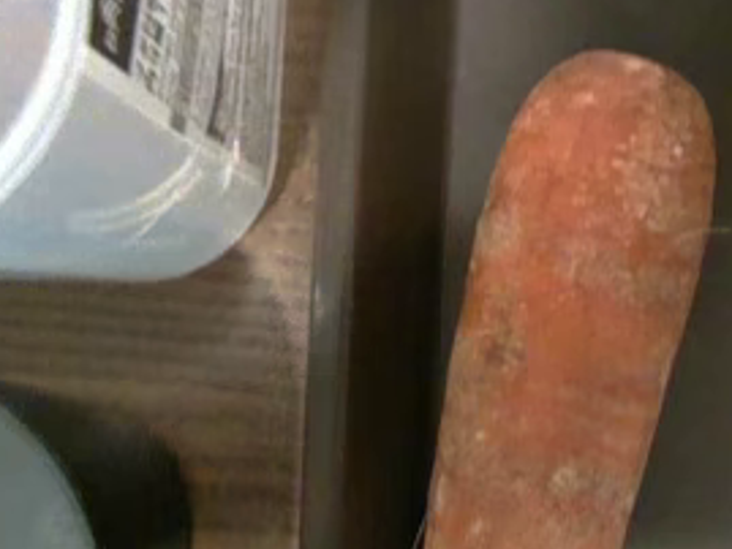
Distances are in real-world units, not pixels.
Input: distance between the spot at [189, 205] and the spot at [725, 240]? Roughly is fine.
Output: 0.07 m
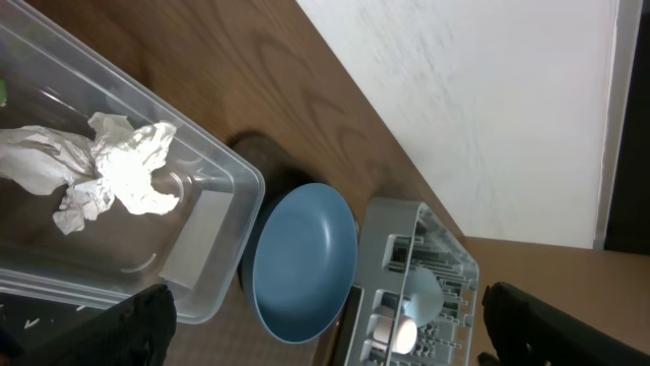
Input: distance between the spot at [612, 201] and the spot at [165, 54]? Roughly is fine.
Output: 0.91 m
